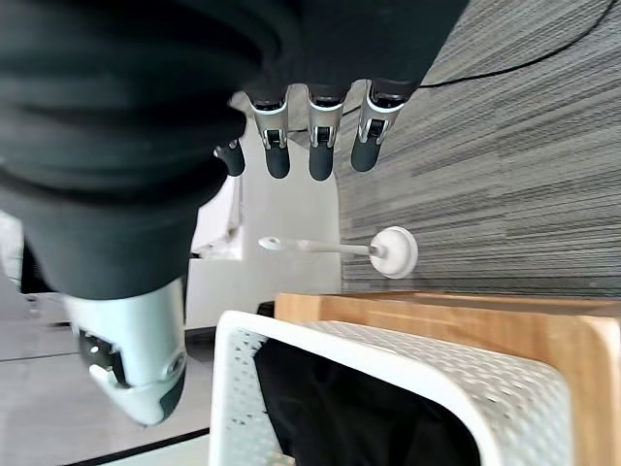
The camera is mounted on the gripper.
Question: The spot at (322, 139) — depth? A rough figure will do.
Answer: 16 centimetres

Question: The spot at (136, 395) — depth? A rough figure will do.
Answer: 9 centimetres

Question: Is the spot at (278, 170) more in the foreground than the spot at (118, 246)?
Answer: no

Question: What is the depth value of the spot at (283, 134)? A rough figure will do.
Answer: 15 centimetres

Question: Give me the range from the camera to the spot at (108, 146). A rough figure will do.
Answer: 5 centimetres

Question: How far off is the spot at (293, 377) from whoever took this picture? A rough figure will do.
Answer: 28 centimetres

